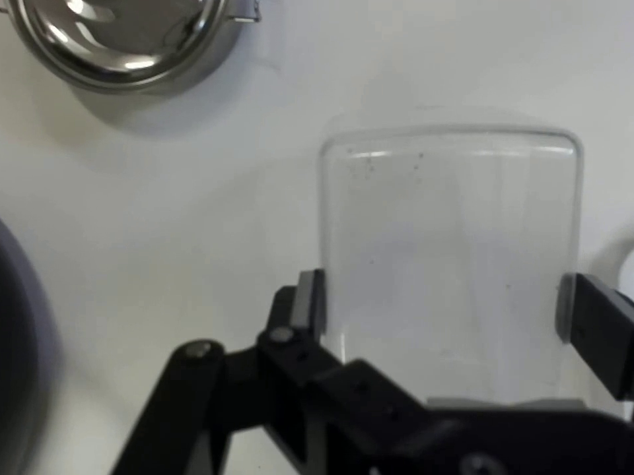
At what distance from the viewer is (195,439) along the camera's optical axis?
0.09 metres

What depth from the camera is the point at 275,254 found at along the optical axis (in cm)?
25.1

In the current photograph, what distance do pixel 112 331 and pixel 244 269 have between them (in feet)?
0.28

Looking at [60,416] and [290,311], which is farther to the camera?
[60,416]

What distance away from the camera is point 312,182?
243 mm

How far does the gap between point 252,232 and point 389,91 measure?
9.8 cm

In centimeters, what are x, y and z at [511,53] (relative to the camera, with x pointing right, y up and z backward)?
(9.0, 8.5, -21.8)

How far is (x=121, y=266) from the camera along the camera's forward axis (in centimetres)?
26.8

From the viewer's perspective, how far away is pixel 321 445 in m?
0.10

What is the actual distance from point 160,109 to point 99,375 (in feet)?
0.49

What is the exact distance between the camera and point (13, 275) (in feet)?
0.87

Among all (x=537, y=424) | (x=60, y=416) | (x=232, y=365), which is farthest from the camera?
(x=60, y=416)

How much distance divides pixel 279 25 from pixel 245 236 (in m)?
0.10

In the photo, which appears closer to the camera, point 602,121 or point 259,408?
point 259,408

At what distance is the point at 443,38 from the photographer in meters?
0.22

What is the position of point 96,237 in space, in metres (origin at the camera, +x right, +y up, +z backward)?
(-0.118, 0.000, -0.269)

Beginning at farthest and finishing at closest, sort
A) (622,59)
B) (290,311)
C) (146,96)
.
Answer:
(146,96), (622,59), (290,311)

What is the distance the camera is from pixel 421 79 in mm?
227

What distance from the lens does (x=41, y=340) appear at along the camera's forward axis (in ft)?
0.92

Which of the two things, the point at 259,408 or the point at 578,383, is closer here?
the point at 259,408

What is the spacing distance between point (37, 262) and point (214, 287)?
101mm

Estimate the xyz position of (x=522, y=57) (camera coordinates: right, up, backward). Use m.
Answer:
(0.095, 0.083, -0.218)

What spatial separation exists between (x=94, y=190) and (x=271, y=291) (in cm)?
10.8
